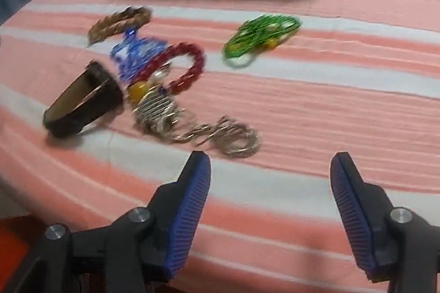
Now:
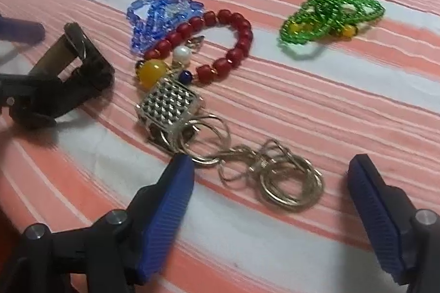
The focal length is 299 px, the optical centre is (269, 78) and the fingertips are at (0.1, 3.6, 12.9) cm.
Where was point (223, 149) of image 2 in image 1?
[193, 129]
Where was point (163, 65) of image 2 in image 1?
[145, 85]
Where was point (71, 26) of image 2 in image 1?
[93, 64]
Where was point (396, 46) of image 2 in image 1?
[309, 47]
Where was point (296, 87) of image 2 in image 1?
[237, 85]
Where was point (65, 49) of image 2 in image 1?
[84, 82]
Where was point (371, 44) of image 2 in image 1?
[290, 48]
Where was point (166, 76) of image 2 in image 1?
[149, 92]
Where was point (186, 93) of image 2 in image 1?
[164, 98]
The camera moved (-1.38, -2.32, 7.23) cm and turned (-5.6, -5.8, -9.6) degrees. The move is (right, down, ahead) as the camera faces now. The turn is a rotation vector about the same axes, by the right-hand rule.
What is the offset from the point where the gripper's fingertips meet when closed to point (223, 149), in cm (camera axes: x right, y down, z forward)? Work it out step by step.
Match in image 1: (193, 129)
Lens distortion: small
With the camera's turn undone = (193, 129) rotated by (5.6, 5.8, 9.6) degrees = (220, 88)
Disparity in y = 88 - 149 = -61 px
Pixels from centre = 88 - 78 = 10 px
Depth = (focal length · move down - pixels from centre · move ahead) / disparity = (299 · (-2.32) - 10 · 7.23) / (-61) = (-693.68 - 72.3) / (-61) = -765.98 / (-61) = 12.6 cm
Right of the camera = (x - centre x) · depth / focal length = (223 - 269) · 12.6 / 299 = -1.9 cm
Down from the camera = (y - centre y) · depth / focal length = (149 - 78) · 12.6 / 299 = 3.0 cm
Offset = (right, down, depth) - fingertips = (-1.9, 3.0, 12.6) - (0.1, 3.6, 12.9) = (-2.0, -0.6, -0.3) cm
Between the fingers? maybe
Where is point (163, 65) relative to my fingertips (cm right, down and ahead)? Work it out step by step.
Match in image 1: (145, 85)
Lens distortion: small
With the camera's turn undone = (145, 85) rotated by (5.6, 5.8, 9.6) degrees = (181, 38)
Disparity in y = 38 - 65 = -27 px
Pixels from centre = 38 - 78 = -40 px
Depth = (focal length · move down - pixels from centre · move ahead) / disparity = (299 · (-2.32) - (-40) · 7.23) / (-27) = (-693.68 - (-289.2)) / (-27) = -404.48 / (-27) = 15.0 cm
Right of the camera ≈ -5.6 cm
Down from the camera ≈ -0.7 cm
Offset = (right, down, depth) - fingertips = (-5.6, -0.7, 15.0) - (0.1, 3.6, 12.9) = (-5.7, -4.3, 2.1) cm
Between the fingers? no
